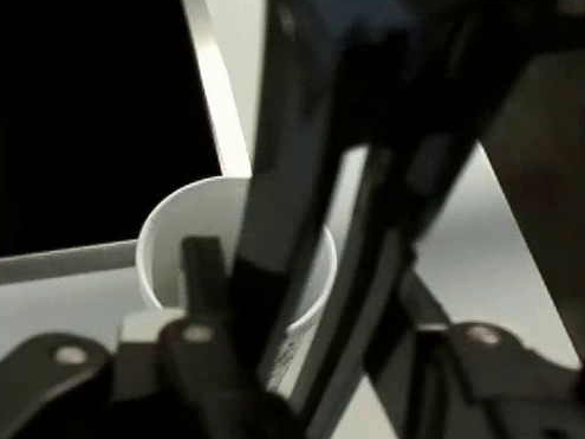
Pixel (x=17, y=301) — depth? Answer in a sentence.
The camera is 50.0 cm from pixel (x=17, y=301).
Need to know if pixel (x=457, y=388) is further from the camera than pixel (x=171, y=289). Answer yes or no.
No
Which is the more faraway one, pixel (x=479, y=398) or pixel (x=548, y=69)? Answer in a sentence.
Pixel (x=548, y=69), it's more distant.
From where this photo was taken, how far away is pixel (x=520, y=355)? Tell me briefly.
Maybe 13.2 cm.
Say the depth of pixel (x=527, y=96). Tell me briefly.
180.0 cm, roughly.
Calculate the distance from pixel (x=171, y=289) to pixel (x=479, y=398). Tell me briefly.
Approximately 29.9 cm.
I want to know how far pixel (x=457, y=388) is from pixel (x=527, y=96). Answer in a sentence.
They're about 175.1 cm apart.
